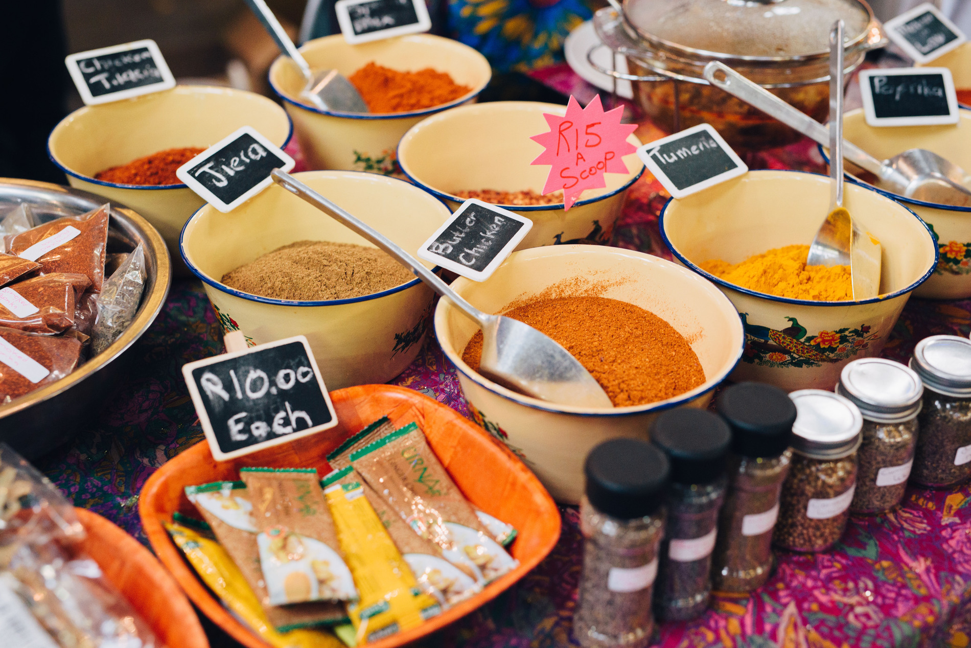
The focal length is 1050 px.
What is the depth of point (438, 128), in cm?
92.5
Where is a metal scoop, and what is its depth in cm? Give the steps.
Location: (501, 332)
Endpoints: (277, 169), (611, 405)
Size in the image = sqrt((611 - 277)^2 + (405 - 169)^2) = 409 px
Actual size ≈ 26.7 cm
Depth = focal length * actual size / size in the image = 1050 * 26.7 / 409 = 68.5 cm
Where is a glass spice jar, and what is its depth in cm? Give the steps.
Location: (689, 507)
Endpoints: (681, 620), (697, 410)
Size in the image = sqrt((697 - 681)^2 + (620 - 410)^2) = 211 px
Actual size ≈ 11.5 cm
Depth = focal length * actual size / size in the image = 1050 * 11.5 / 211 = 57.2 cm
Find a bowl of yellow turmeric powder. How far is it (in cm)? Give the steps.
Location: (780, 278)
Endpoints: (665, 208), (896, 319)
Size in the image = sqrt((896 - 665)^2 + (319 - 208)^2) = 256 px
Actual size ≈ 19.3 cm
Depth = focal length * actual size / size in the image = 1050 * 19.3 / 256 = 79.2 cm
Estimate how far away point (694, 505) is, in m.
0.57
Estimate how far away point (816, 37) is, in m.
0.87
